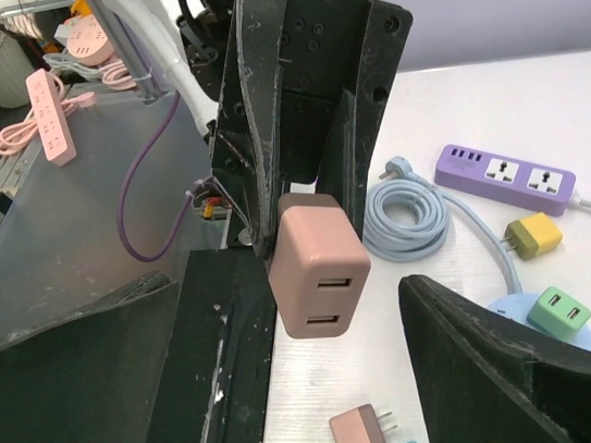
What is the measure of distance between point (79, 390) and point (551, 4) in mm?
811

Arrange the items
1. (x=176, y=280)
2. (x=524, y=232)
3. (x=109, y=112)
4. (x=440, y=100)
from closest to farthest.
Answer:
(x=524, y=232) → (x=176, y=280) → (x=440, y=100) → (x=109, y=112)

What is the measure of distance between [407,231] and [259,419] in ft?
0.868

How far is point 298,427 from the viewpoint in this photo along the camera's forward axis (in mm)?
438

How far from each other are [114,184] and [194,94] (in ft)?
0.968

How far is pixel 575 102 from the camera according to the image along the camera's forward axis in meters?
0.604

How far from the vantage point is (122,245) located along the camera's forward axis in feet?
2.060

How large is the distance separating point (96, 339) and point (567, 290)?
504 mm

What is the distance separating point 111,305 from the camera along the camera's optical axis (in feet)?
0.338

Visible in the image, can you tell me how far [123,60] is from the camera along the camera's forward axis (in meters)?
0.747

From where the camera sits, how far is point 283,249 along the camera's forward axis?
0.531ft

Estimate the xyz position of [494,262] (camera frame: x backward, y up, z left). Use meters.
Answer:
(-0.495, -0.048, -0.232)

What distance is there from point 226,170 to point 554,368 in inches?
7.25

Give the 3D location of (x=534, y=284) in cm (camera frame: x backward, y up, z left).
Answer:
(-47.0, -7.0, -26.5)

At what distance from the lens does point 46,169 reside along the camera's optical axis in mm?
772

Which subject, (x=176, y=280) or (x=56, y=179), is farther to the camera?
(x=56, y=179)

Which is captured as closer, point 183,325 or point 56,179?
point 183,325

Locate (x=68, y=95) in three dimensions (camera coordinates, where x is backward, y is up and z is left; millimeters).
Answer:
(-877, 261, 471)

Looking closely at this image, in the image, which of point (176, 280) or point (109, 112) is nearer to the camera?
point (176, 280)

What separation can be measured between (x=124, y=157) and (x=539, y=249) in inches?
25.40

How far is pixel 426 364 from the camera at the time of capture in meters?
0.117

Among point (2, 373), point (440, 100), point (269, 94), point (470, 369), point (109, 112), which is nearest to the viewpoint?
point (2, 373)

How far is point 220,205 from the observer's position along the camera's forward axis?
24.33 inches
